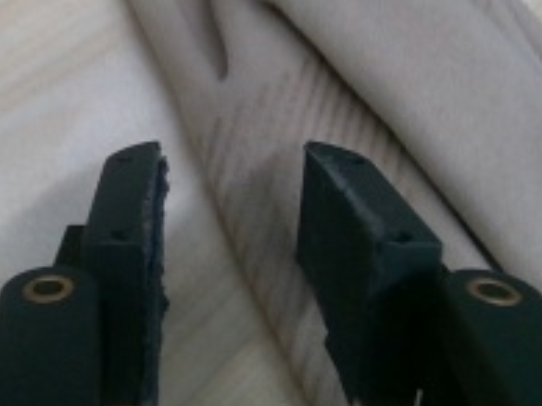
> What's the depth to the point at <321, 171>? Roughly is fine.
I'd say 92 mm.
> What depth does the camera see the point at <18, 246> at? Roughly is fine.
Maybe 112 mm.
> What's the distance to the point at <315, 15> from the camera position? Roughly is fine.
120 mm.
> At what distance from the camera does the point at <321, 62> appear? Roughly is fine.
I'd say 124 mm.
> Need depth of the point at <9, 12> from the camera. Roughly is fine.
Depth: 126 mm.
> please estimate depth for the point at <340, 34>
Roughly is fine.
119 mm or so.
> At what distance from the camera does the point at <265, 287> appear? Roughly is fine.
I'd say 109 mm.
